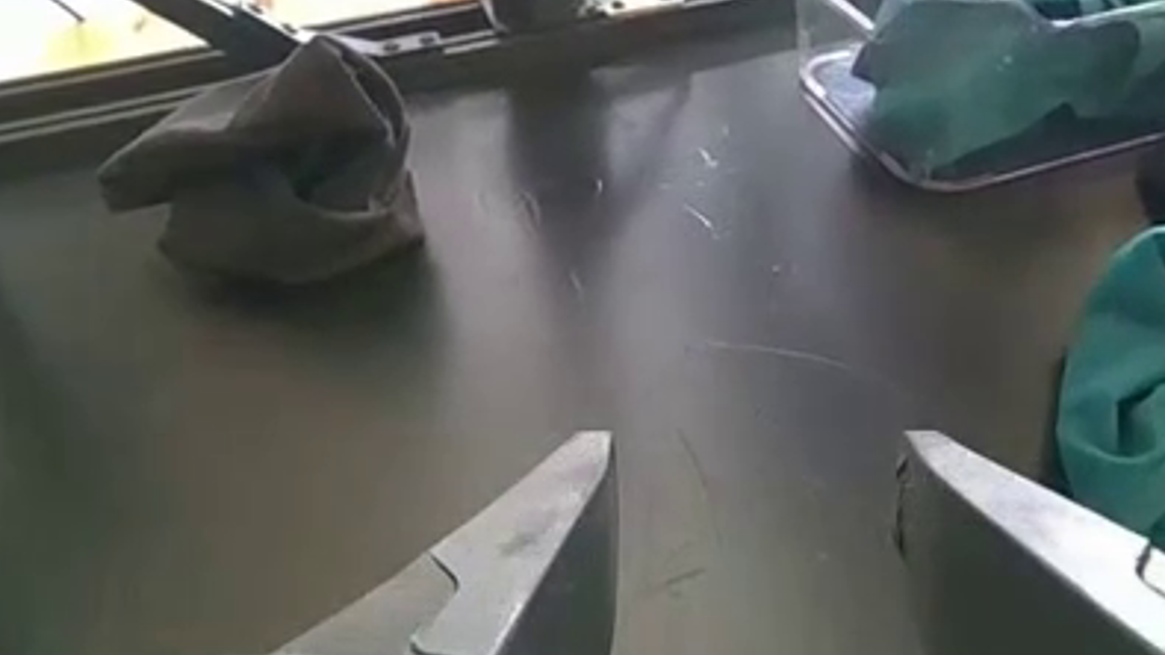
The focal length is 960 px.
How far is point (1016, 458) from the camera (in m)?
0.342
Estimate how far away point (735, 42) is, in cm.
58.2
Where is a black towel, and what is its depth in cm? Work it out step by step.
Location: (278, 157)
Endpoints: (222, 84), (316, 278)
Apparent size = √((316 − 222)² + (278 − 84)²) = 216 px
Physical size ≈ 9.0 cm
Distance = focal length × physical size ÷ apparent size = 960 × 9.0 ÷ 216 = 40.0 cm
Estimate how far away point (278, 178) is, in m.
0.390
